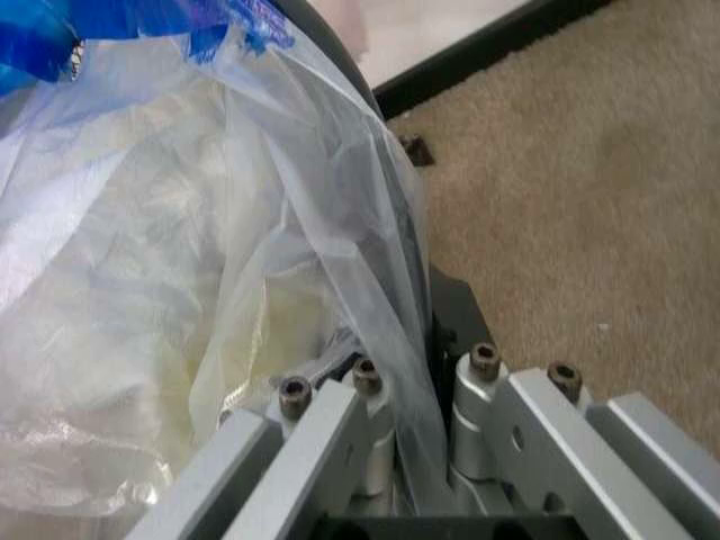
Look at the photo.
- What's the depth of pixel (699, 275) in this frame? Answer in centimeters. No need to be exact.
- about 35 centimeters
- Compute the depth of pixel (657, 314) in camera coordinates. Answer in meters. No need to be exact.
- about 0.35 meters
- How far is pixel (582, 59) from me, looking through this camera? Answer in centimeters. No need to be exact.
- about 45 centimeters
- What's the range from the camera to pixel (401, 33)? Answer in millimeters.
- about 458 millimeters
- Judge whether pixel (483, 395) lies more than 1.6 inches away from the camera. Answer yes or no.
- yes
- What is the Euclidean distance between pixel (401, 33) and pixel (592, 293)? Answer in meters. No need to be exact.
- about 0.32 meters
